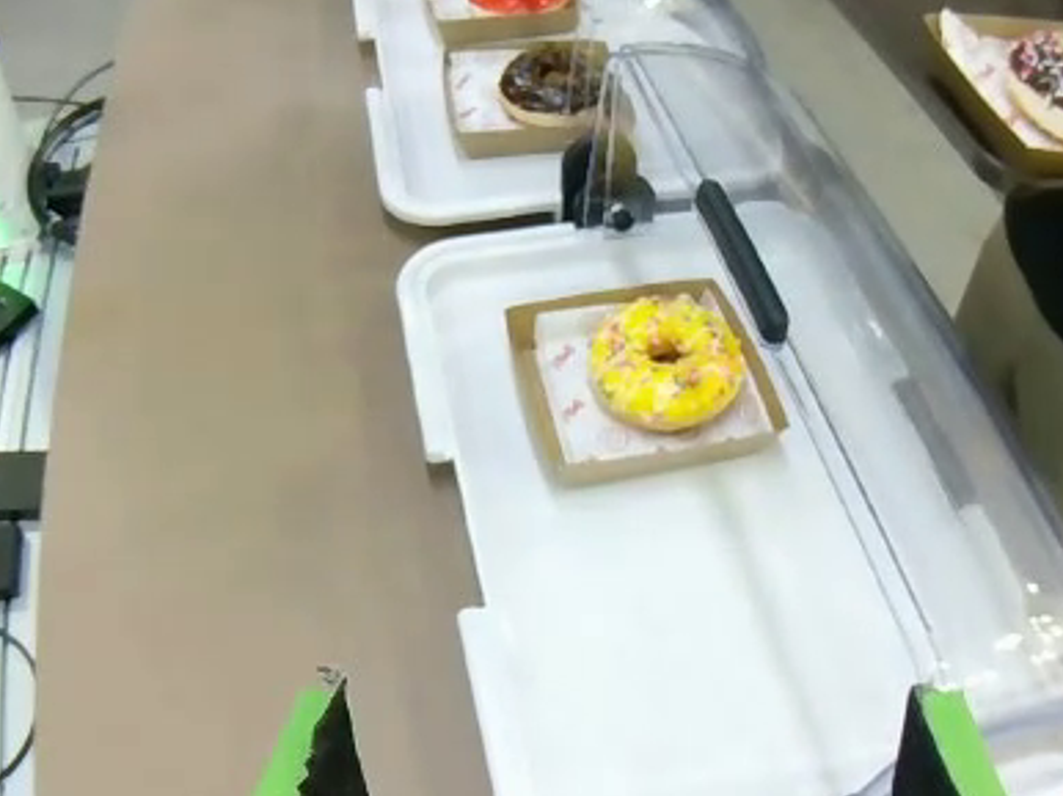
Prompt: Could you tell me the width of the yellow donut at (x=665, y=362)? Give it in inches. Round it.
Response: 4 in

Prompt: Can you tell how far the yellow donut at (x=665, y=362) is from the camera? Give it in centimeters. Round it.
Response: 61 cm

